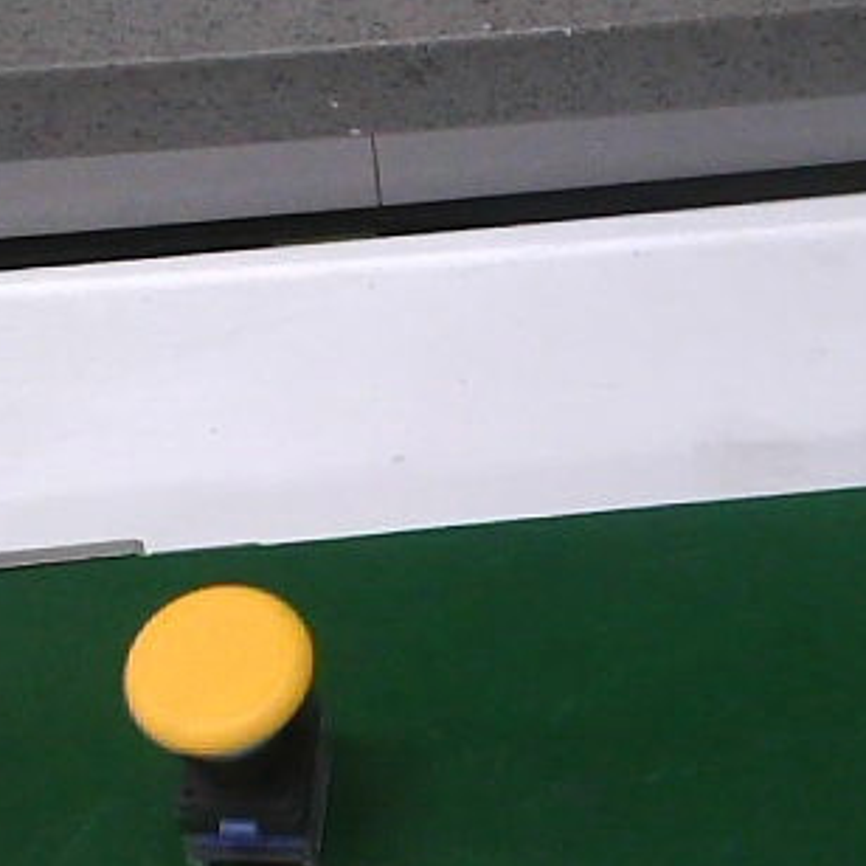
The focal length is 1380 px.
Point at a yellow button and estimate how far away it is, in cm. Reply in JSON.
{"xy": [220, 659], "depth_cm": 28.8}
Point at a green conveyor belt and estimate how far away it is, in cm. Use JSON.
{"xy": [622, 836], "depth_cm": 32.9}
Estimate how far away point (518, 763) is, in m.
0.343
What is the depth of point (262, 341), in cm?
53.2
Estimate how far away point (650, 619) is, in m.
0.367
